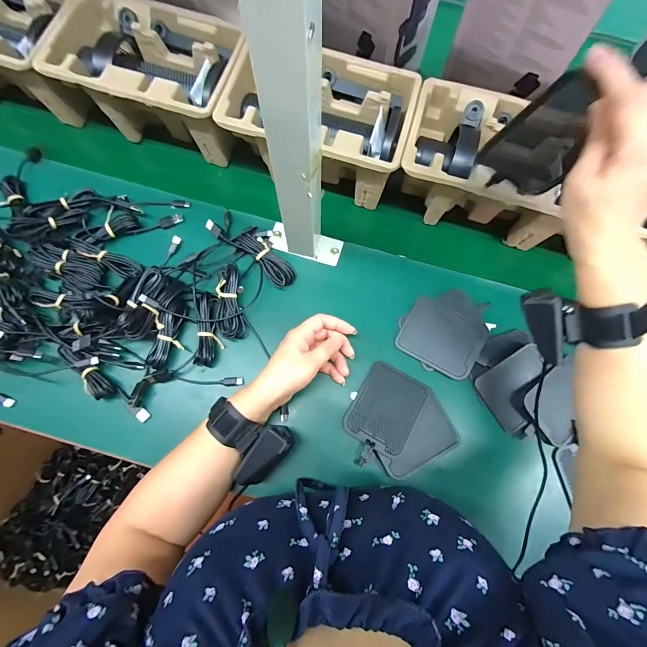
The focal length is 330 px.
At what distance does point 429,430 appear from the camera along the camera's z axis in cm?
39.8

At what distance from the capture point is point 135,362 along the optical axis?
0.43 m

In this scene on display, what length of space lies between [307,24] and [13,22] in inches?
21.29

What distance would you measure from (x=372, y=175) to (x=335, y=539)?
392 millimetres

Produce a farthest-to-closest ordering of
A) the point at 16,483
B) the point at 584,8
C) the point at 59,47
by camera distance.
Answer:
the point at 16,483
the point at 59,47
the point at 584,8

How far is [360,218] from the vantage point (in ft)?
1.80

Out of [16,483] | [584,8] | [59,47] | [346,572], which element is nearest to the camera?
[346,572]

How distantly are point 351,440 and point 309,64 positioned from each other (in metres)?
0.37

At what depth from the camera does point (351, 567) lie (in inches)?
8.71

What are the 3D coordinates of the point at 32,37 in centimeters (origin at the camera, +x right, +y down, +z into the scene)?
(-35.6, -34.9, 42.7)

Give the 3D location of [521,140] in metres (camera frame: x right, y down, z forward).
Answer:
(0.251, -0.230, 0.418)

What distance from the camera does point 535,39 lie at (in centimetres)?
41.6

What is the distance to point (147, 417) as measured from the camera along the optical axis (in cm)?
40.7

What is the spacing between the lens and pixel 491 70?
0.46 m

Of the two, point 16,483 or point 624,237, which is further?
point 16,483

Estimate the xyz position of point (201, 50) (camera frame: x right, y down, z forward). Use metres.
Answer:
(-0.150, -0.336, 0.424)

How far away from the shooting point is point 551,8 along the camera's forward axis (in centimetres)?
38.7

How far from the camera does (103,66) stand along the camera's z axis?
1.389 feet

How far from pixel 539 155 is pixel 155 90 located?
1.566 ft

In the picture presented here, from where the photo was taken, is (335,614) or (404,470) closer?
(335,614)

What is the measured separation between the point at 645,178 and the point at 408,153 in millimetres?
225

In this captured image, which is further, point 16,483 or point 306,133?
point 16,483

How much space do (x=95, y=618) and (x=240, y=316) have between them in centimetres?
29.5
